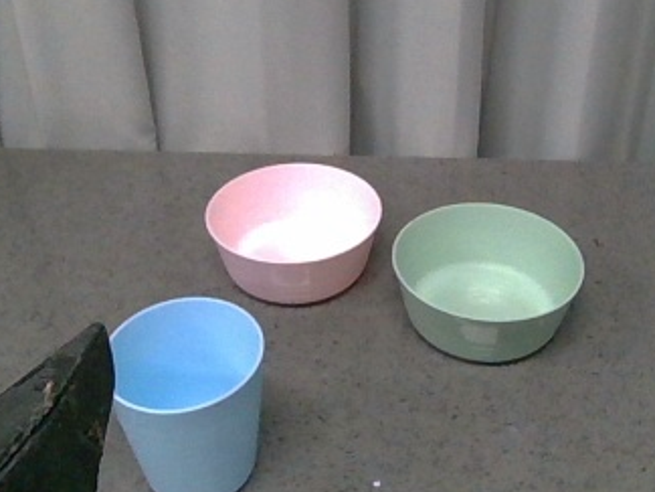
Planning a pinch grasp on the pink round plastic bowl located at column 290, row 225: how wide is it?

11.3 cm.

